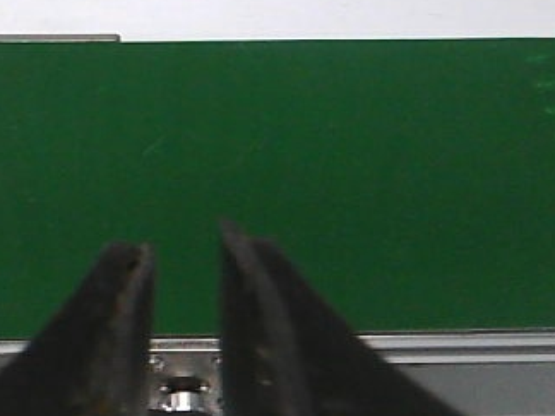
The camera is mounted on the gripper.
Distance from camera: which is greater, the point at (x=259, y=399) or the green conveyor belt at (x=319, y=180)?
green conveyor belt at (x=319, y=180)
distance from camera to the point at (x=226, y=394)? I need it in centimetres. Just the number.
11.5
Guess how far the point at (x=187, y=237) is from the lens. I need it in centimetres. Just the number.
32.3
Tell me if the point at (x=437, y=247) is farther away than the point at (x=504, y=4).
no
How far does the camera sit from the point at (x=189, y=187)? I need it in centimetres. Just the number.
33.7
